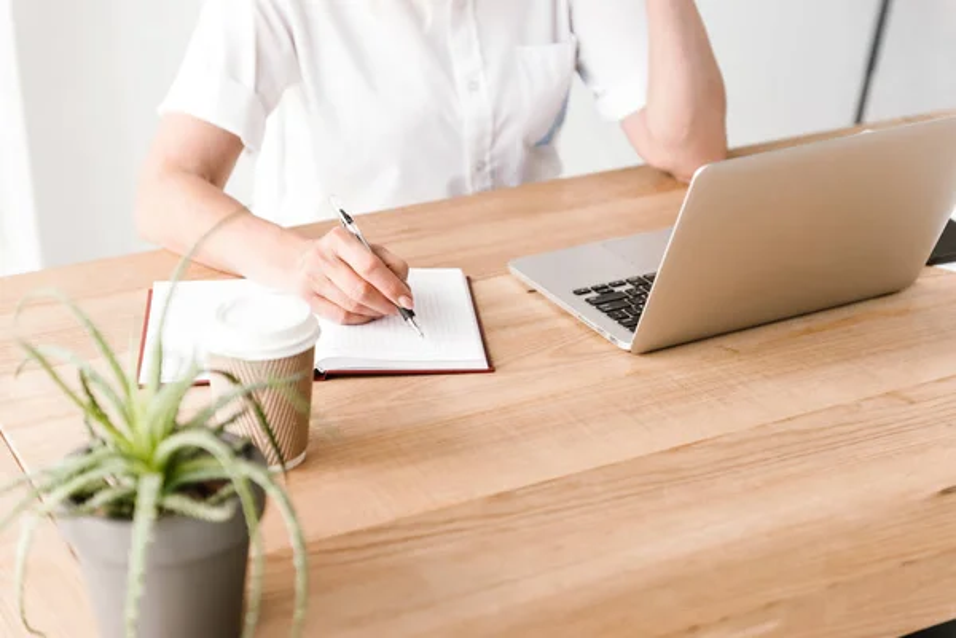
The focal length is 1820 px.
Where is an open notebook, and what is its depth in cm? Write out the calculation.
Position in the image: (336, 338)
Opposite edges: (145, 326), (480, 332)
Span in pixels = √((480 - 145)² + (332 - 326)²) = 335 px
Real span ≈ 26.4 cm
Depth = focal length · real span / span in pixels = 1820 · 26.4 / 335 = 143.4 cm
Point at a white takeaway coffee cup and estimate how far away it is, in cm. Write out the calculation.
Position in the image: (266, 358)
Opposite edges: (254, 292), (286, 468)
Span in pixels = √((286 - 254)² + (468 - 292)²) = 179 px
Real span ≈ 12.0 cm
Depth = focal length · real span / span in pixels = 1820 · 12.0 / 179 = 122.0 cm
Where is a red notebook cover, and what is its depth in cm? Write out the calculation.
Position in the image: (340, 372)
Opposite edges: (139, 350), (489, 356)
Span in pixels = √((489 - 139)² + (356 - 350)²) = 350 px
Real span ≈ 26.8 cm
Depth = focal length · real span / span in pixels = 1820 · 26.8 / 350 = 139.4 cm
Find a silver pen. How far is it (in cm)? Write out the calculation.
Position in the image: (360, 238)
Opposite edges: (332, 198), (423, 337)
Span in pixels = √((423 - 332)² + (337 - 198)²) = 166 px
Real span ≈ 13.5 cm
Depth = focal length · real span / span in pixels = 1820 · 13.5 / 166 = 148.0 cm
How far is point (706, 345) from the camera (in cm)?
146.4
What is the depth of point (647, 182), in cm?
182.2
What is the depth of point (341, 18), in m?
1.81
